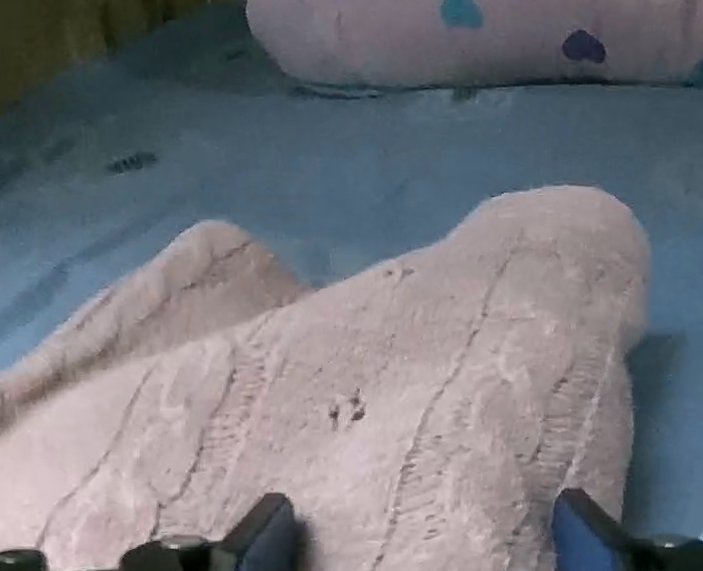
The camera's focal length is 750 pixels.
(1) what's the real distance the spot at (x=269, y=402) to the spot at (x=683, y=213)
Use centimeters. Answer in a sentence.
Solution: That's roughly 32.2 cm.
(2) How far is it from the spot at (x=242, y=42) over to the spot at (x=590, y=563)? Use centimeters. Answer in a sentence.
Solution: It's about 142.9 cm.
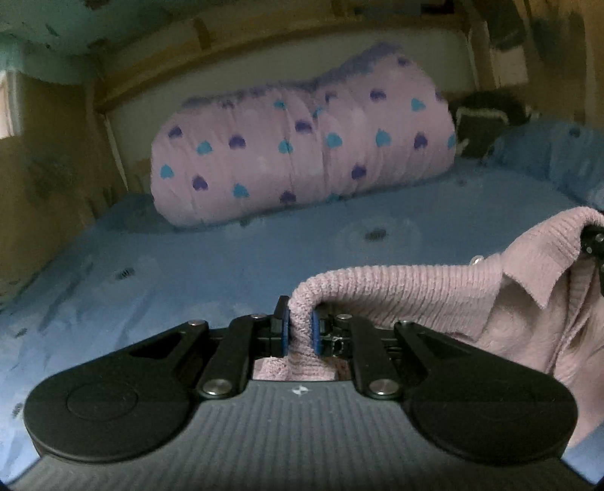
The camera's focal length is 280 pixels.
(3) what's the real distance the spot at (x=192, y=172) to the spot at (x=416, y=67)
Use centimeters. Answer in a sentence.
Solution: That's roughly 68.9 cm.
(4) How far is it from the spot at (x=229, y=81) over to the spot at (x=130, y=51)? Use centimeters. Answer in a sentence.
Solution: It's about 57.3 cm.
